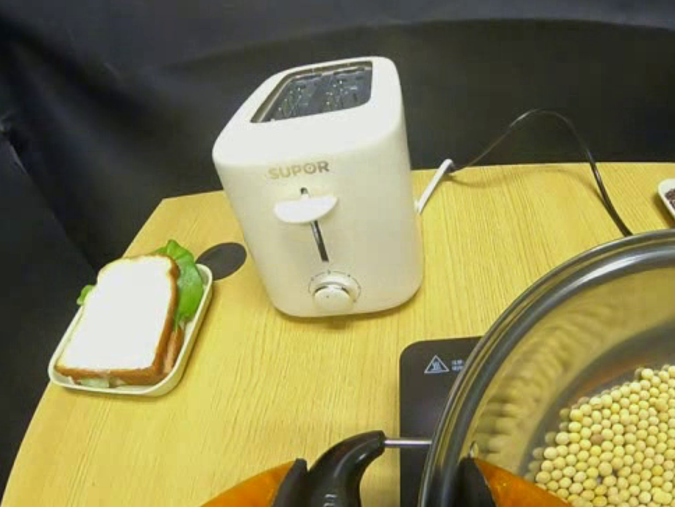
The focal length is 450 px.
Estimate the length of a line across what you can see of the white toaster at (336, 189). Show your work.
Physical span ≈ 11.1 cm
Edges: (230, 205), (411, 179)
Apparent span = √((411 − 230)² + (205 − 179)²) = 183 px
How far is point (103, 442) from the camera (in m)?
0.253
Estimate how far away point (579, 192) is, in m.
0.435
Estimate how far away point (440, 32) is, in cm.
42.8
